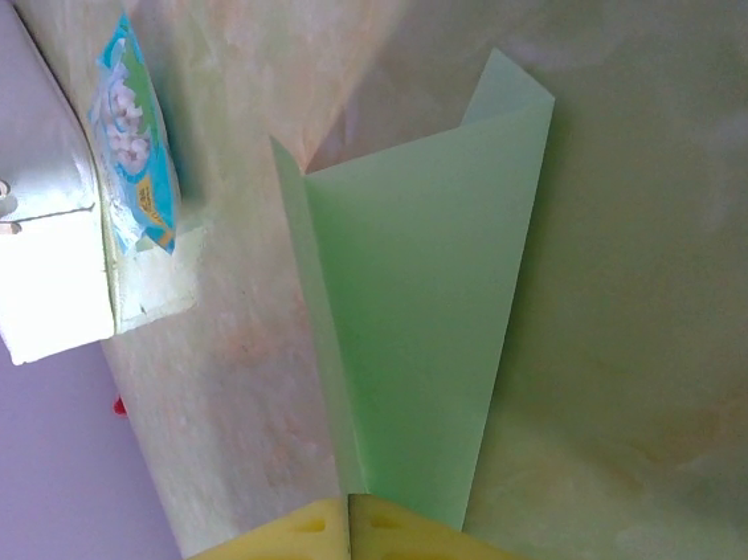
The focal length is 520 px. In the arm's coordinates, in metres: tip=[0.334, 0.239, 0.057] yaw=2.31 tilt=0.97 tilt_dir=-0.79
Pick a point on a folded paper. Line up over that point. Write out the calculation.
Folded paper: at (426, 303)
Going straight down, the gripper lands at: (508, 428)
Offset right in the image ≈ -0.018 m
Offset up in the image ≈ 0.027 m
Image right, in the arm's axes = (cos(yaw), sin(yaw)) = (cos(2.31), sin(2.31)) = (-0.674, 0.739)
Image up, in the arm's axes = (-sin(yaw), cos(yaw)) = (-0.739, -0.674)
Move = offset right × image right + offset up × image up = -0.018 × (-0.674, 0.739) + 0.027 × (-0.739, -0.674) = (-0.008, -0.032) m
Goal = tip + move = (0.334, 0.239) + (-0.008, -0.032) = (0.326, 0.207) m
Distance to move = √((-0.008)² + (-0.032)²) = 0.033 m
Lined up before moving (within 0.02 m)? 0.033 ≥ 0.02, so no
